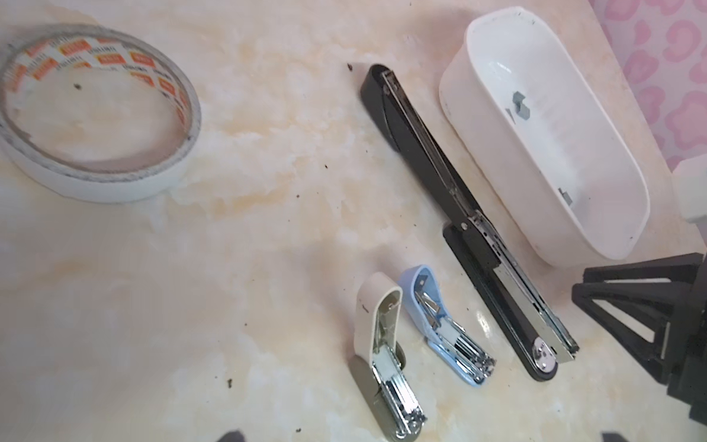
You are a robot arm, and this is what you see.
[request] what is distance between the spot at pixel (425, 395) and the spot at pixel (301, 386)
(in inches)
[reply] 3.5
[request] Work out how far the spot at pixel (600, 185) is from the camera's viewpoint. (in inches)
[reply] 16.7
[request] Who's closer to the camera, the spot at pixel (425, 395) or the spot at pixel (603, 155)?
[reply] spot at pixel (425, 395)
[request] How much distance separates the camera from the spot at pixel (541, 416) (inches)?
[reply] 12.2
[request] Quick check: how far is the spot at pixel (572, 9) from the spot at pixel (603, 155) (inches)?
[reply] 13.0
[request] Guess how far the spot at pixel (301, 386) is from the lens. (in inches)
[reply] 9.8
